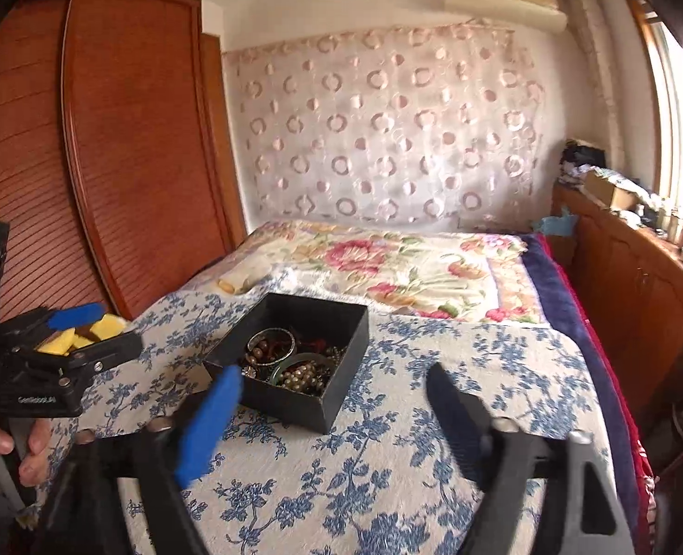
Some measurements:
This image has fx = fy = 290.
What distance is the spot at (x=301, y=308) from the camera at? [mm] 327 millimeters.
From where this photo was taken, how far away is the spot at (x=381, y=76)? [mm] 1598 millimeters.
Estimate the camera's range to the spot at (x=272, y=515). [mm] 157 millimeters.
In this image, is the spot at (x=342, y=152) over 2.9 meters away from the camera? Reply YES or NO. NO.
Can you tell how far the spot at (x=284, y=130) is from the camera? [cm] 195.3 centimeters.
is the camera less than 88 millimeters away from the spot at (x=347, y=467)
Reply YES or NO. NO.
